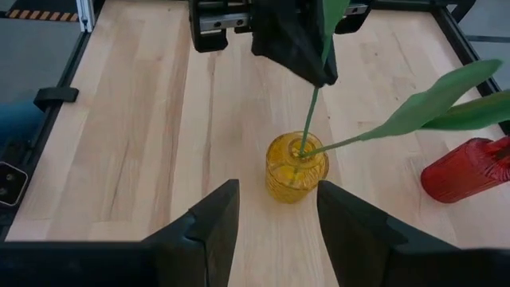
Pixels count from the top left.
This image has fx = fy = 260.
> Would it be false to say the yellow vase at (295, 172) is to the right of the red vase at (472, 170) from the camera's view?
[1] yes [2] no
1
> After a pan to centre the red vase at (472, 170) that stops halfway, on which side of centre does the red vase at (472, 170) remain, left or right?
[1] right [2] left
1
